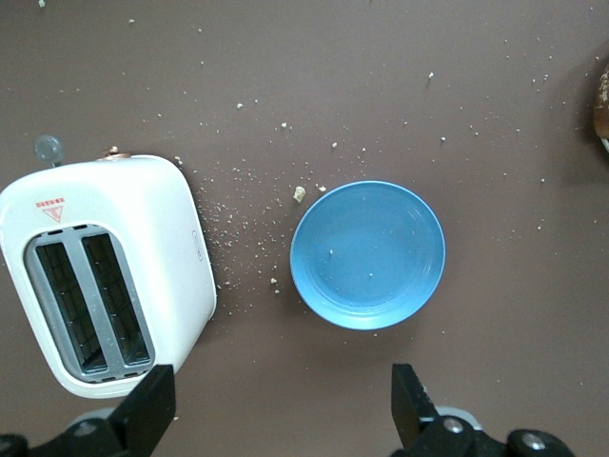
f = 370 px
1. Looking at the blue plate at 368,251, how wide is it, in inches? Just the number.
7.7
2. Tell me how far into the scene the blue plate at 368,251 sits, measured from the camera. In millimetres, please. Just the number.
485
